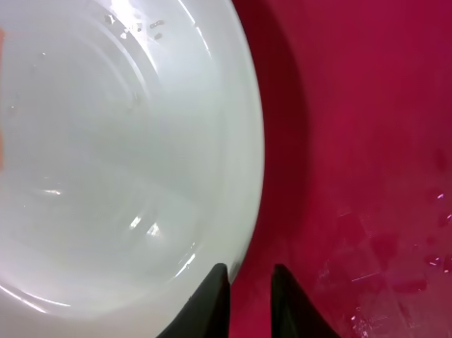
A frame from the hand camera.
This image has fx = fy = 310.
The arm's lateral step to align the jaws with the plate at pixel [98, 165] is 58 mm left.
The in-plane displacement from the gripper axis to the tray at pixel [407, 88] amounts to 49 mm right and 52 mm up.
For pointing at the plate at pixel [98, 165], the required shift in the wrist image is up.
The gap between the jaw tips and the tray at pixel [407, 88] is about 76 mm.
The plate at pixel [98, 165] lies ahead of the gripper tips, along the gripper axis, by 37 mm.
